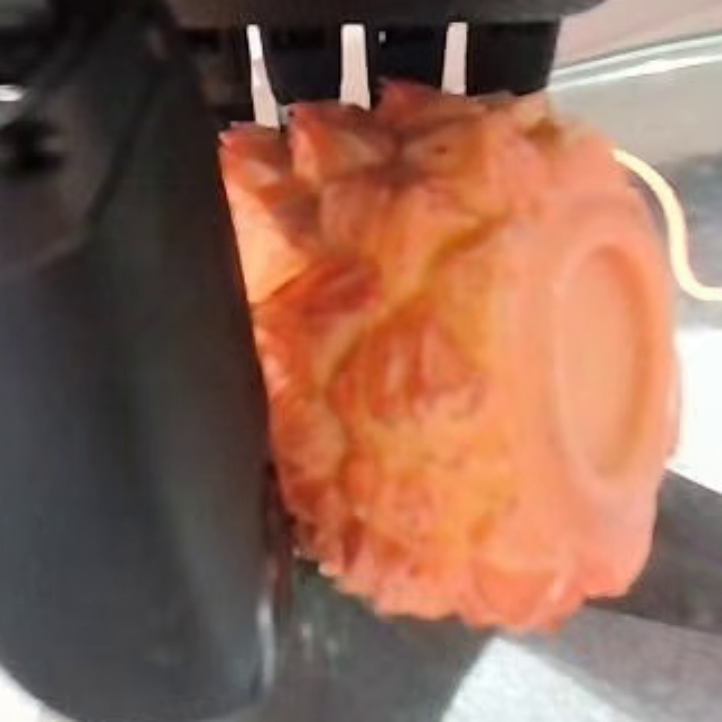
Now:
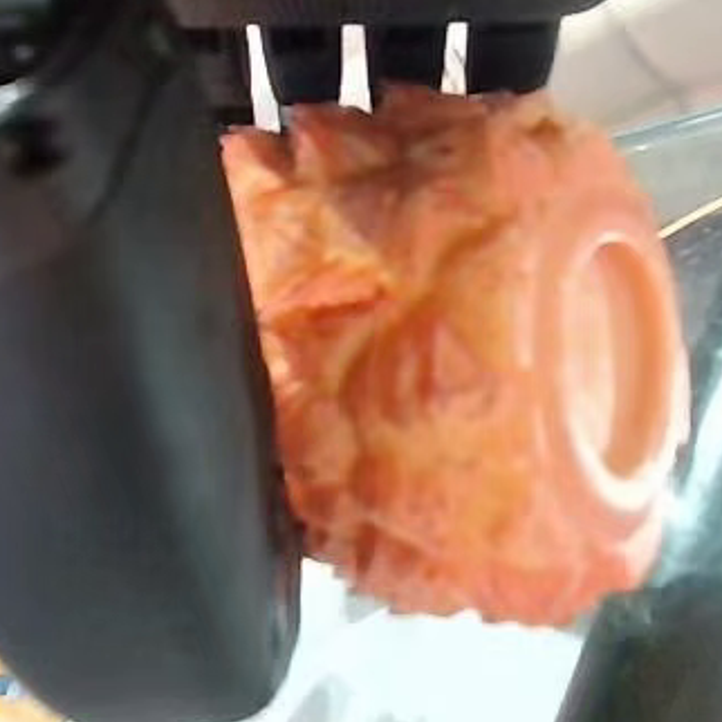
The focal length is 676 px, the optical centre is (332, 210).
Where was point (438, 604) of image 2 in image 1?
moved
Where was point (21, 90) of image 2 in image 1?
on the gripper
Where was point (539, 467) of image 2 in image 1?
moved
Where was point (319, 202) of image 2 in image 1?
moved
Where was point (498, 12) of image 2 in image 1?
on the gripper
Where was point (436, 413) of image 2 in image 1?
moved
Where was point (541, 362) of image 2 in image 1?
moved
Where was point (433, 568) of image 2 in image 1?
moved
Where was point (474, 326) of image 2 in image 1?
moved
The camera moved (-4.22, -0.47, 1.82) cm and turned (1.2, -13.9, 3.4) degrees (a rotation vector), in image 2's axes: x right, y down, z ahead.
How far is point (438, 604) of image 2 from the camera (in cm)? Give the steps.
Same point in image 1: it moved, so can't triangulate
Estimated depth ≈ 8.6 cm
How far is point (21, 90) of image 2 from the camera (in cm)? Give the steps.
Same point in image 1: it moves with the camera, so can't triangulate
Estimated depth ≈ 4.7 cm
